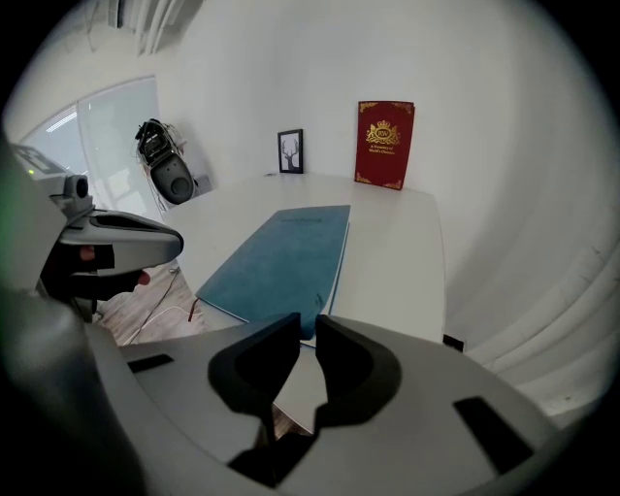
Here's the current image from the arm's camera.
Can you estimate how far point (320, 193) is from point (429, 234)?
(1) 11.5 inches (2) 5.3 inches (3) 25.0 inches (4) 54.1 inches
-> (1) 11.5 inches
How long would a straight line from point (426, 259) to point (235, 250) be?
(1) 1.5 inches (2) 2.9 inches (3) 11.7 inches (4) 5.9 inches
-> (3) 11.7 inches
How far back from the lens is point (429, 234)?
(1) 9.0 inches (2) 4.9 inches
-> (1) 9.0 inches
